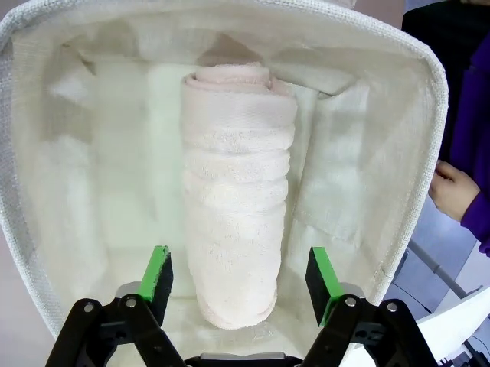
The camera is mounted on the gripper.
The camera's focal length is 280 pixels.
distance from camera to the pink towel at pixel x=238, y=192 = 17.5 cm
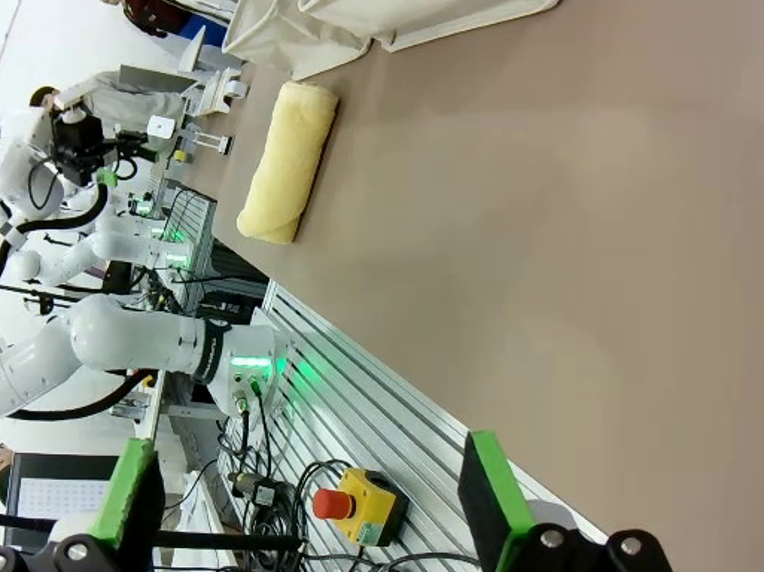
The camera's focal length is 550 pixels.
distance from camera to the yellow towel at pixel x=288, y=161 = 66.3 cm
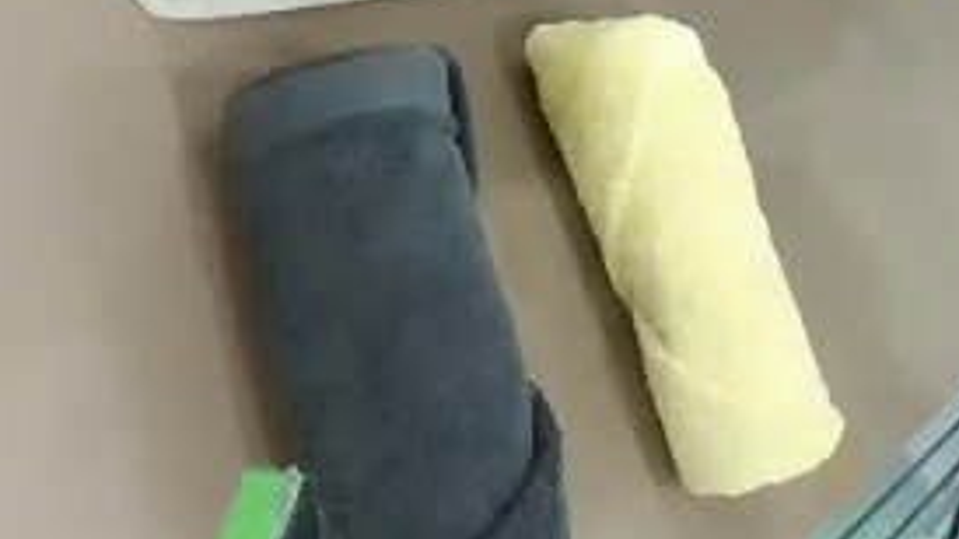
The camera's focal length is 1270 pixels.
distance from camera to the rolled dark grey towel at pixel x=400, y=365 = 38.7 cm
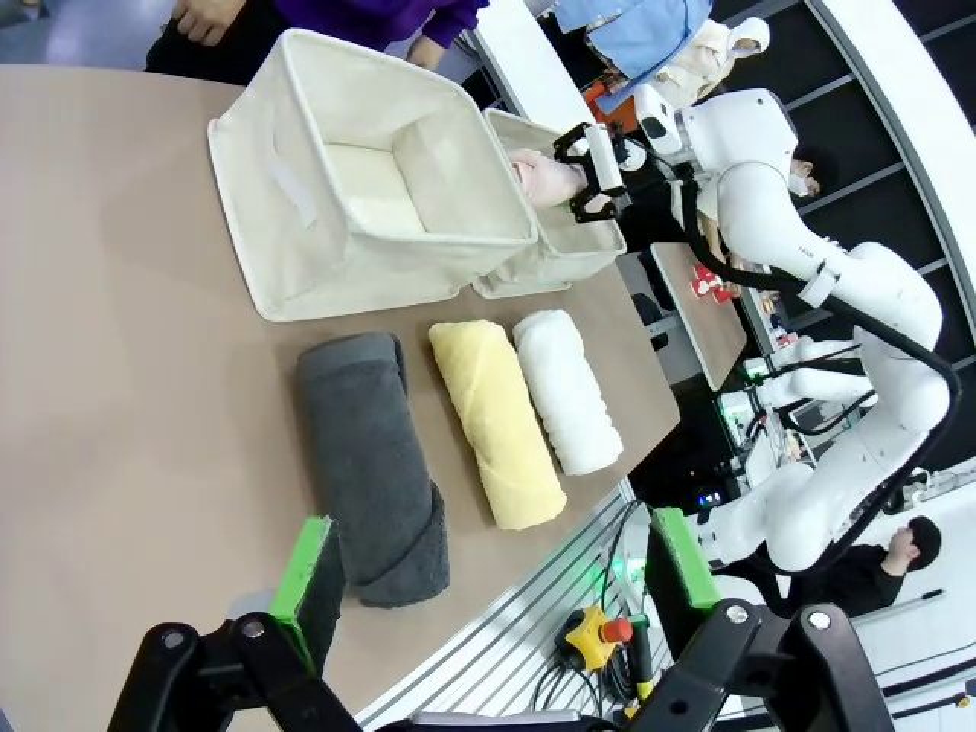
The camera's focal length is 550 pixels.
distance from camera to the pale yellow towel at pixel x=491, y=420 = 53.8 cm
